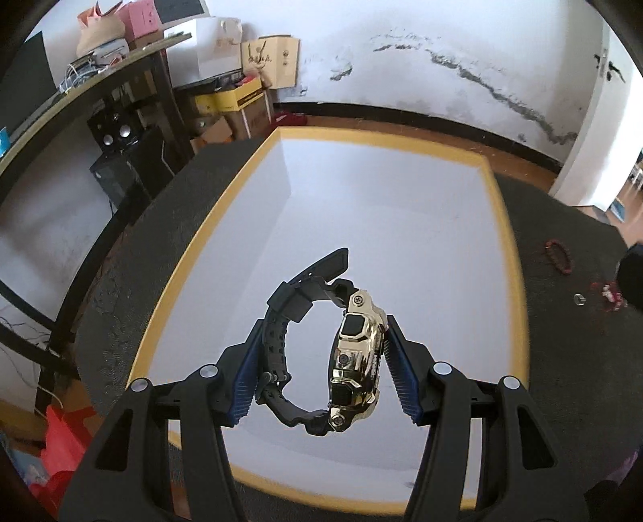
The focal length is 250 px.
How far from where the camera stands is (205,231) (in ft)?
0.594

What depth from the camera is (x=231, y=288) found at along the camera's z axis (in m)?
0.236

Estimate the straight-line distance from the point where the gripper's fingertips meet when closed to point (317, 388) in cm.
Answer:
10.9

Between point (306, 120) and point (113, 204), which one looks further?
point (306, 120)

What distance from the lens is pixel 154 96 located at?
56.5cm

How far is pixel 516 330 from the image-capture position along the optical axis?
0.121 m

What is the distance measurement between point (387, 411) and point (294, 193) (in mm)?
293

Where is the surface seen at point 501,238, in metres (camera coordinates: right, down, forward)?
(0.149, -0.018, 0.165)

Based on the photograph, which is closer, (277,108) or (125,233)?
(125,233)

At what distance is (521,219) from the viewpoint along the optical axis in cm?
30.1

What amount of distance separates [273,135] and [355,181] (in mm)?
115

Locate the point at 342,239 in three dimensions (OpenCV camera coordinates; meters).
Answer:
(0.024, -0.025, 0.291)

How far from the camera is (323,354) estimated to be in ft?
0.723

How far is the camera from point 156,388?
2.60 inches

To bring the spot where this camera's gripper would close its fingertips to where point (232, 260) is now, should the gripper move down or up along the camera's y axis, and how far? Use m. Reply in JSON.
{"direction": "up", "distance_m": 0.035}

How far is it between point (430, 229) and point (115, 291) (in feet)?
1.505

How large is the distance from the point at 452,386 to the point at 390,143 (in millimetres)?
242

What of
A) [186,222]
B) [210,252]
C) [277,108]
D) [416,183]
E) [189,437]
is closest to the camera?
[189,437]

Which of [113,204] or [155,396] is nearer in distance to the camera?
[155,396]

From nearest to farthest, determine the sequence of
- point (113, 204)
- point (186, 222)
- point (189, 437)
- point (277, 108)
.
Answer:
point (189, 437) < point (186, 222) < point (113, 204) < point (277, 108)

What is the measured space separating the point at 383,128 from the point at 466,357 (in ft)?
4.737

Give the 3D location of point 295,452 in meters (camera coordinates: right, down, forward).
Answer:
(-0.023, 0.170, 0.168)

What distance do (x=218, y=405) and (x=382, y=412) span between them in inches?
6.85

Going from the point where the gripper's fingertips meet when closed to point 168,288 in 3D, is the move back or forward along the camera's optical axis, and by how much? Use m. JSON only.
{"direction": "forward", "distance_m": 0.019}

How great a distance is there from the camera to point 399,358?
9.0 centimetres

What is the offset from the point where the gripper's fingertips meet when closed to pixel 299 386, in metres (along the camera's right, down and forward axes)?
(-0.021, 0.081, 0.073)

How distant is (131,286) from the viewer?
0.907ft
